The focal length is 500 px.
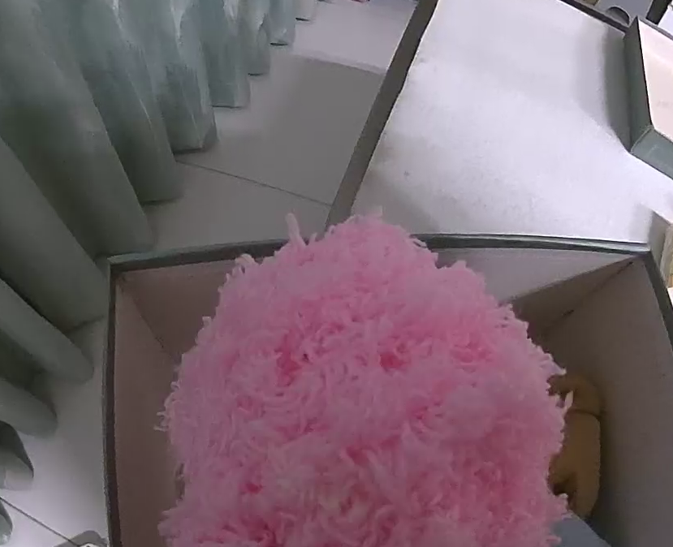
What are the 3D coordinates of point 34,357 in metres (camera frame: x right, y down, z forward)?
(-0.459, 0.105, 0.654)

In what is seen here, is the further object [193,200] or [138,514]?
[193,200]

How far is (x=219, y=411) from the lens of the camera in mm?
71

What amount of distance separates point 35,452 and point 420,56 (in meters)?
0.80

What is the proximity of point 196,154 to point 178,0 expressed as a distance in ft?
1.22

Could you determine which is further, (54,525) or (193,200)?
(193,200)

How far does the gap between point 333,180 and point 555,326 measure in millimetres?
799

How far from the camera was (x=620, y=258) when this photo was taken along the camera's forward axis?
179mm

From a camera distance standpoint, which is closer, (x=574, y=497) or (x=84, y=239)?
(x=574, y=497)

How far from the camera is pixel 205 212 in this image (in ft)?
3.08

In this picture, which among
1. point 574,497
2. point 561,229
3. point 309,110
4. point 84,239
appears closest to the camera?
point 574,497

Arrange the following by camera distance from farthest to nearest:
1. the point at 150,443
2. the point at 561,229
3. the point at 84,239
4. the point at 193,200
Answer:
the point at 193,200
the point at 84,239
the point at 561,229
the point at 150,443

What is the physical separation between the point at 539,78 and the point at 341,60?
919 mm

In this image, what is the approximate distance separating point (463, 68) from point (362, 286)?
343 mm

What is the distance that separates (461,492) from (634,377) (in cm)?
15.6

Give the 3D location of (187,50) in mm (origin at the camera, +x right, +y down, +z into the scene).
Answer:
(-249, -400, 786)

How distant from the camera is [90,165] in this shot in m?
0.65

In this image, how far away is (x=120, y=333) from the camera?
0.14 m

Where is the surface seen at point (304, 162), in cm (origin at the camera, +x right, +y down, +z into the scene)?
(-6.5, -23.1, 101.7)

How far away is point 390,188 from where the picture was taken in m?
0.30

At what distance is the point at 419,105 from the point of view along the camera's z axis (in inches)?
13.24

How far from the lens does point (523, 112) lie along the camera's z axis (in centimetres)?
34.9

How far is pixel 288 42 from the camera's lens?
118.8 cm
